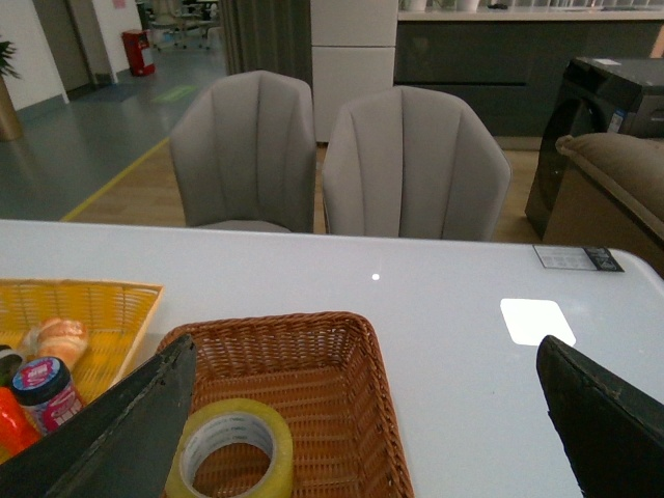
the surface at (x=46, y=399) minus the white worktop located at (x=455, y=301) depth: -0.27 m
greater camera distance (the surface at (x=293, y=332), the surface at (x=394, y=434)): the surface at (x=293, y=332)
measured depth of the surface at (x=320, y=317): 0.50 m
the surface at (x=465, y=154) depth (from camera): 0.98 m
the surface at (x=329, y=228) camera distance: 1.00 m
